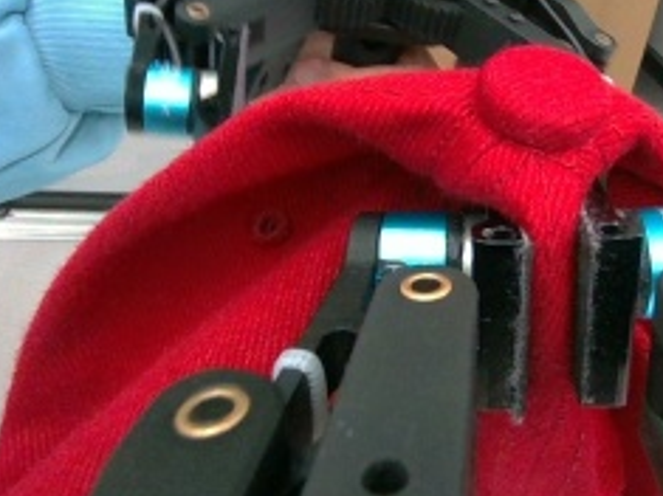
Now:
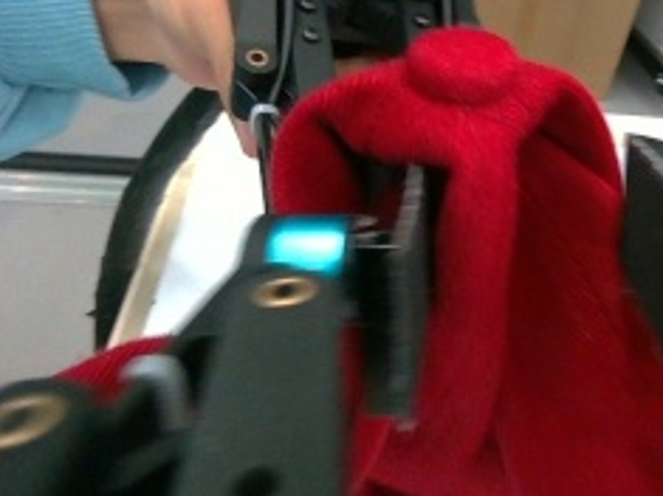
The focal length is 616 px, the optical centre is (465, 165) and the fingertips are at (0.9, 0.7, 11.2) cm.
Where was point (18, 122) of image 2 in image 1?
[73, 145]
